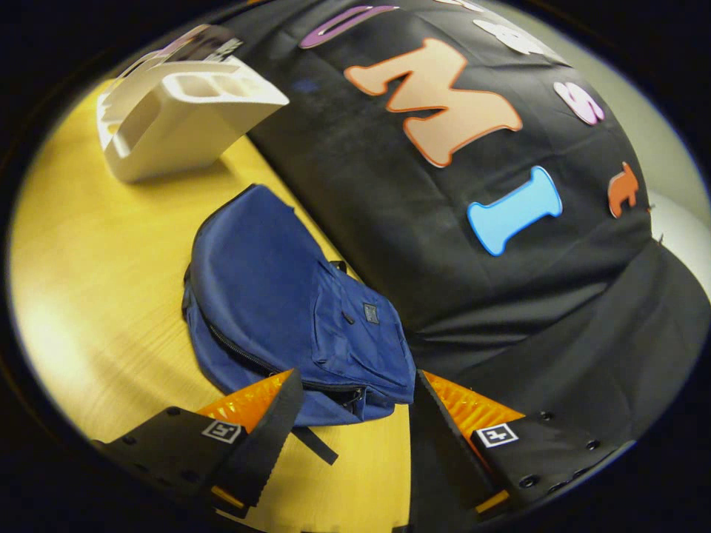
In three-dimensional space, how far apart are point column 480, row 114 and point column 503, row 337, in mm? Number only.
753

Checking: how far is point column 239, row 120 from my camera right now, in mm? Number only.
238

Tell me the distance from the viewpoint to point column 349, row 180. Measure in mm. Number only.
531

